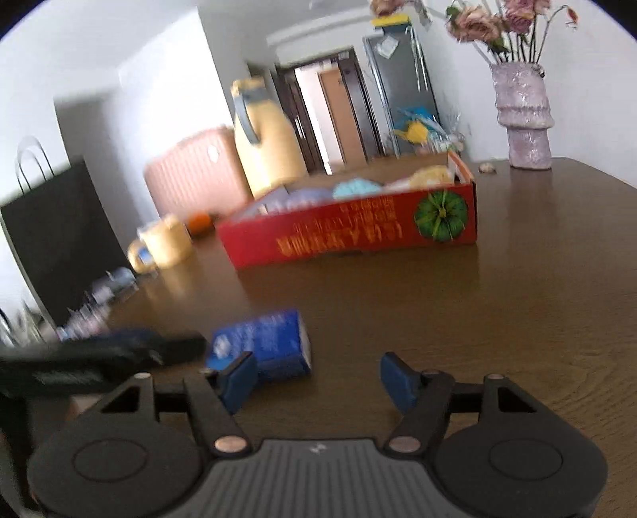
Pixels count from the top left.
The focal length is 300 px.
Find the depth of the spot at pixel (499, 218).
The spot at pixel (499, 218) has a depth from the camera of 0.329m.
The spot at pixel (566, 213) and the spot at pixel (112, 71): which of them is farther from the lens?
Given the spot at pixel (566, 213) and the spot at pixel (112, 71), the farther one from the lens is the spot at pixel (112, 71).
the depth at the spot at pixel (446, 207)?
From the viewpoint of this photo, the spot at pixel (446, 207) is 0.278m away.
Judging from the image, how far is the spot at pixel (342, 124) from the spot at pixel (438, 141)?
The distance from the spot at pixel (342, 124) to the spot at pixel (438, 141) is 3.113m.
